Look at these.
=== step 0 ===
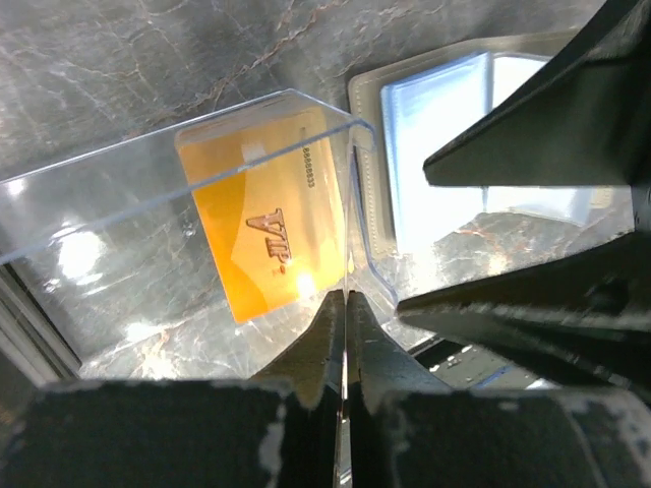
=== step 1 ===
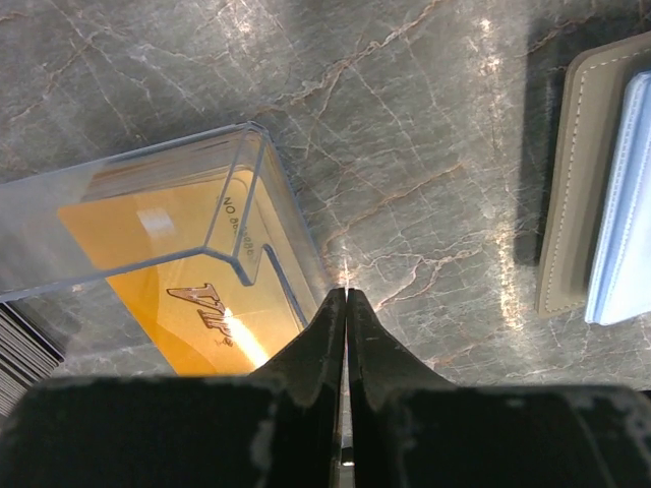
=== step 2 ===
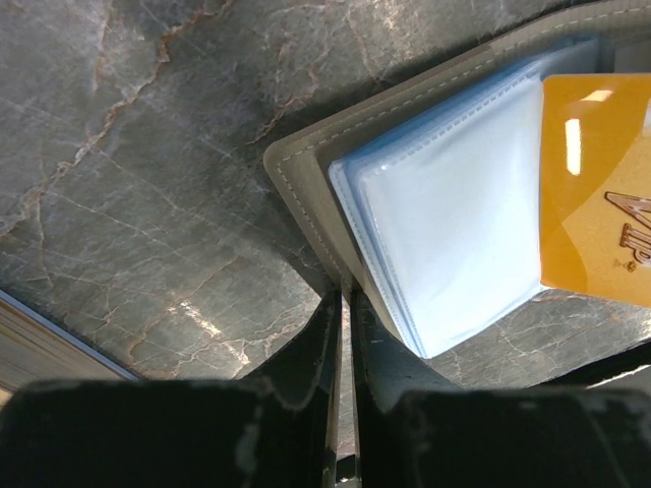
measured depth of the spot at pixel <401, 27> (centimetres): 9.4
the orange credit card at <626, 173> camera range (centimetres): 10.7
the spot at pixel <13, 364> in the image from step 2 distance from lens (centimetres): 11.6
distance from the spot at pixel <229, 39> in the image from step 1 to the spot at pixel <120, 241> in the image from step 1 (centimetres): 6.3
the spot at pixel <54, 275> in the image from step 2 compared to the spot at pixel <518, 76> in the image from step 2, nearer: spot at pixel <518, 76> in the image from step 2
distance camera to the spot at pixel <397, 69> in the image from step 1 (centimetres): 12.6
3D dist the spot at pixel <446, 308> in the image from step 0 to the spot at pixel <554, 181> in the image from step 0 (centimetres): 7.8
